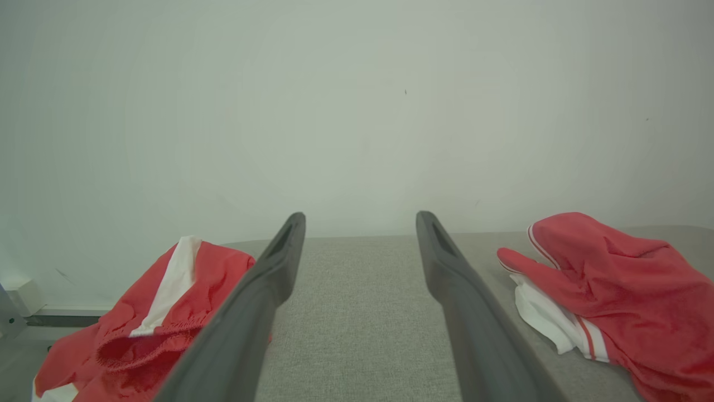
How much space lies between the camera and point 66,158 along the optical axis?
0.57 m

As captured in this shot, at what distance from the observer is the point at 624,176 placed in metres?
0.64

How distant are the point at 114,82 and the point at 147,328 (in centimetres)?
55.9

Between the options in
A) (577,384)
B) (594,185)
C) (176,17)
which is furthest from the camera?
(594,185)

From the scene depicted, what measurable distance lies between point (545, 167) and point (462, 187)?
0.655 feet

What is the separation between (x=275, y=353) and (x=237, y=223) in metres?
0.44

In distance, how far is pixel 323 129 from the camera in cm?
57.7

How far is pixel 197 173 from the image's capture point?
0.59m

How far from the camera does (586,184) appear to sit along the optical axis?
0.64m

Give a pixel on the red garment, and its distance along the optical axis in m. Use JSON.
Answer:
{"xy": [625, 280], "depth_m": 0.244}

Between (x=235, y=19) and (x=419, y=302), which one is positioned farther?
(x=235, y=19)

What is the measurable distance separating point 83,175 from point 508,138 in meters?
0.95

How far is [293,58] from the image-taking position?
1.738 ft

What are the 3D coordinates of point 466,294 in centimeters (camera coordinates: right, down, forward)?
(3.1, 2.3, 7.7)

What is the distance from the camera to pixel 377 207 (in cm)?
64.0

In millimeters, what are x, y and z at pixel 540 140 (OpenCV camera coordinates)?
(410, -163, 603)

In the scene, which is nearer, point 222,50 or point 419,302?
point 419,302

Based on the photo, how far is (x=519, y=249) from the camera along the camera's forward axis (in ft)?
1.43
